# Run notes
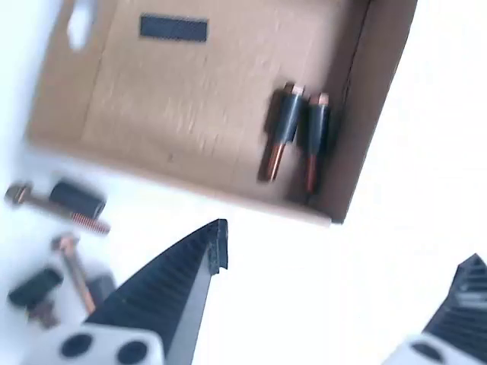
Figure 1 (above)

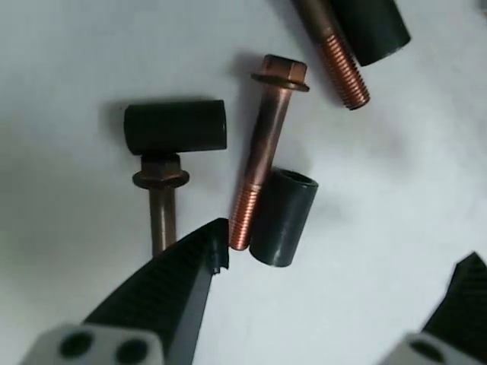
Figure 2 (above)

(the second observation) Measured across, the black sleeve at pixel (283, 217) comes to 2 cm.
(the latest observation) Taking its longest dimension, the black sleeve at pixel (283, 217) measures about 4 cm.
